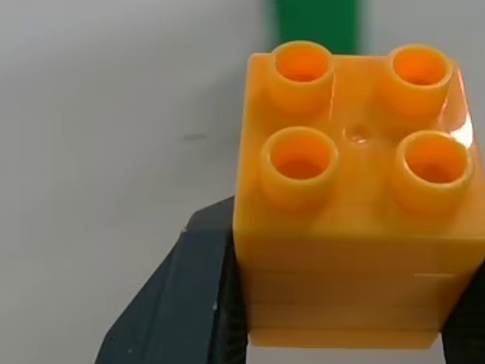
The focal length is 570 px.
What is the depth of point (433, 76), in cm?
8.5
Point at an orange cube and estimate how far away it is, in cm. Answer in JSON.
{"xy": [364, 230], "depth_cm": 7.1}
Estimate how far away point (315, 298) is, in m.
0.082
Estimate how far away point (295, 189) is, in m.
0.069
